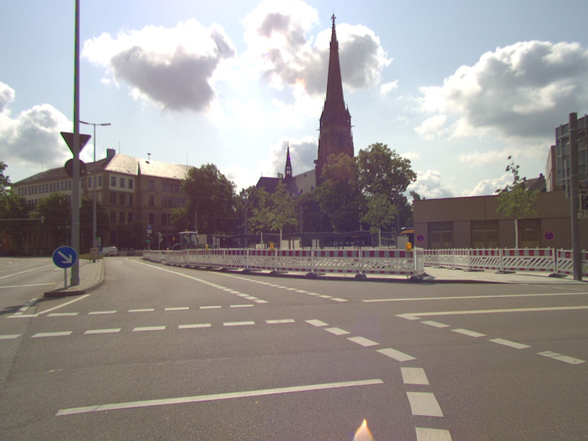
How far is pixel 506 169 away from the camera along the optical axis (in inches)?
849

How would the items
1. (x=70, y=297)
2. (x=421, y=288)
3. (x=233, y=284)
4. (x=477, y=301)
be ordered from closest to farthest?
1. (x=477, y=301)
2. (x=70, y=297)
3. (x=421, y=288)
4. (x=233, y=284)

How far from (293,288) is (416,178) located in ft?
219

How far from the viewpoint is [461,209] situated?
96.0ft

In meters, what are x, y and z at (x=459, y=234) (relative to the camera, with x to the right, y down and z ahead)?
(11.95, 0.99, 29.25)

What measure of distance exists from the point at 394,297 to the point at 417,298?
0.57m

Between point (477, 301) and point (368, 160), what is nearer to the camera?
point (477, 301)

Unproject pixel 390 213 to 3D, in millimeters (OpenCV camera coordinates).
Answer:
(5863, -383, 24799)

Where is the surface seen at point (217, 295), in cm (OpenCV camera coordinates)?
(-205, 195, 1101)

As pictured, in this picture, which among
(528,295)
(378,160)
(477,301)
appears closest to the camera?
(477,301)

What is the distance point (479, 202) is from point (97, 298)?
1019 inches

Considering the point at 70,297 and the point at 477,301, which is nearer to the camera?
the point at 477,301

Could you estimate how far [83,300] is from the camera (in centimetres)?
1007

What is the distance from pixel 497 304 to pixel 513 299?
2.62 ft

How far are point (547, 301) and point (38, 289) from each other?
47.4ft

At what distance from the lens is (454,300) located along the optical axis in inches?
364

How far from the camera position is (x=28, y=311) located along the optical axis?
27.2 feet

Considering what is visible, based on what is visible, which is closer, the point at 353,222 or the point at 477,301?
the point at 477,301

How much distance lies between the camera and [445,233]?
3005 centimetres

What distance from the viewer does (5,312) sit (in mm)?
8206

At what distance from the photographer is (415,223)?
30.9m

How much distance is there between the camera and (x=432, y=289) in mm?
12159

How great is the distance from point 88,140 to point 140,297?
5592mm
